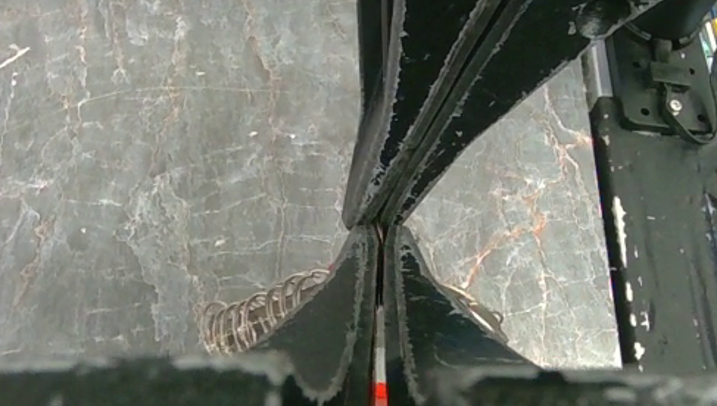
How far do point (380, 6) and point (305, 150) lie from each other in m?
0.25

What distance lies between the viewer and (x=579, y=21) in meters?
0.10

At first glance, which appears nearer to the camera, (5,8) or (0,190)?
(0,190)

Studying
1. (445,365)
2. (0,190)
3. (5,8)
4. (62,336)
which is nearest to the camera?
(445,365)

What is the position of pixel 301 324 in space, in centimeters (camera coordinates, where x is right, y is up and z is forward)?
(-0.8, -1.7, 9.1)

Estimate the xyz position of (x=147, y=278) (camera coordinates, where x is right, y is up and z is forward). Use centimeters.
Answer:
(-11.2, -4.0, 34.8)

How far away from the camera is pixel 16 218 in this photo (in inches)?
14.07

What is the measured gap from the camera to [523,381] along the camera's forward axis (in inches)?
1.30

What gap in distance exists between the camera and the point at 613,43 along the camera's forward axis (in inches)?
17.14

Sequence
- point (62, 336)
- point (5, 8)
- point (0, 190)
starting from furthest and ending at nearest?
1. point (5, 8)
2. point (0, 190)
3. point (62, 336)

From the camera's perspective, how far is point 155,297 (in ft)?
1.13

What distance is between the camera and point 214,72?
1.346 ft

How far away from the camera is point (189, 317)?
34.0 centimetres

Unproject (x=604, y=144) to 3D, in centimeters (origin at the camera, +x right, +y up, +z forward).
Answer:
(16.1, 3.8, 40.8)

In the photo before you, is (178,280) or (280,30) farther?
(280,30)

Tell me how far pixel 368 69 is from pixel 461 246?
0.23m

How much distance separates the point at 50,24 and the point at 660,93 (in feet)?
1.34

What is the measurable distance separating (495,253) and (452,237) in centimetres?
2.6

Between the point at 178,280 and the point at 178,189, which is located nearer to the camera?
the point at 178,280

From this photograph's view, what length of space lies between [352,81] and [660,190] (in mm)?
208

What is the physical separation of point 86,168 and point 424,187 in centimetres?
29.3

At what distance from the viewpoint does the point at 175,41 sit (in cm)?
41.9

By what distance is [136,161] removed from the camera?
37.8cm
